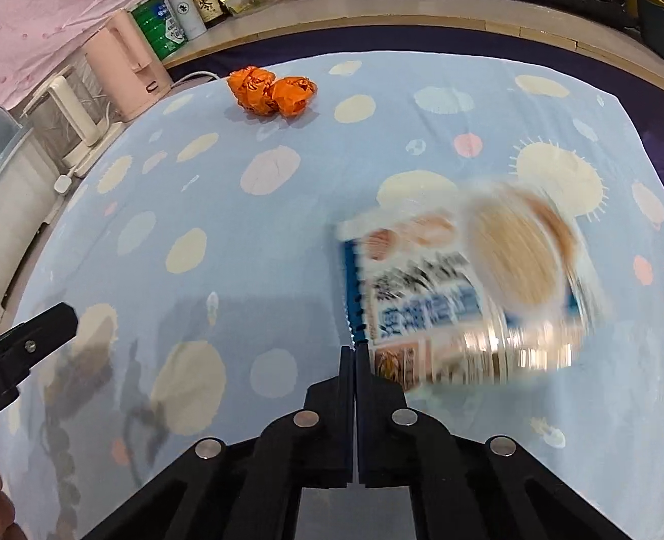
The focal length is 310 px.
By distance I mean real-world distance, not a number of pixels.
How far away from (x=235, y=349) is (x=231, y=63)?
57.5 centimetres

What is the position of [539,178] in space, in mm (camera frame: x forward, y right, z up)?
(153, 124, 57)

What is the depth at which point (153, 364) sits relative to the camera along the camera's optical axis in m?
0.16

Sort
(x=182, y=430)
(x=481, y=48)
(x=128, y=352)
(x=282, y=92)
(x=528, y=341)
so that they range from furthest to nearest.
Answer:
(x=481, y=48) → (x=282, y=92) → (x=128, y=352) → (x=182, y=430) → (x=528, y=341)

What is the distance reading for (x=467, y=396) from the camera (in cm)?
11.2

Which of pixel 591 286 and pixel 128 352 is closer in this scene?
pixel 591 286

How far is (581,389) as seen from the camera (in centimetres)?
9.7

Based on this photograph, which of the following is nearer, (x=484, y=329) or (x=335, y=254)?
(x=484, y=329)

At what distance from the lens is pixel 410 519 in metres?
0.09

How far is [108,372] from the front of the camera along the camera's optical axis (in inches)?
6.38

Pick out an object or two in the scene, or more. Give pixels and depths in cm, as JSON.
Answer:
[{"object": "oatmeal snack packet", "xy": [470, 288], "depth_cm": 11.1}]

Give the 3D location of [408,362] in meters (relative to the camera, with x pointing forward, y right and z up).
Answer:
(0.111, 0.028, -0.035)

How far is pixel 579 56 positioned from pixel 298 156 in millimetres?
354

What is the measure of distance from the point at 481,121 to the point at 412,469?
0.22m

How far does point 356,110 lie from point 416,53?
13.4 centimetres

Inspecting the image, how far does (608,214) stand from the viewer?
13.1cm

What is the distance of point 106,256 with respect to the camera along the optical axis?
224mm

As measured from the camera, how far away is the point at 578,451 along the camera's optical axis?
8.4 centimetres
